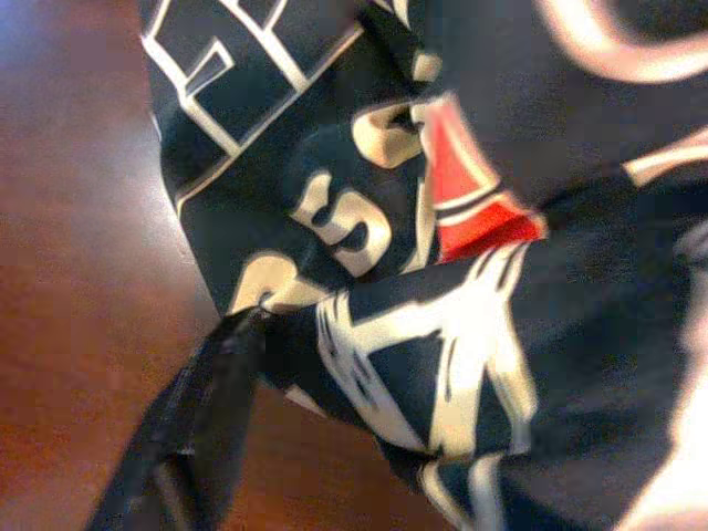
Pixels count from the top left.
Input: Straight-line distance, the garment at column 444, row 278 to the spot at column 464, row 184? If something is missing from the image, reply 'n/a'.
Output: It comes to 1.9 centimeters.
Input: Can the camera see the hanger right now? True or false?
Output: False
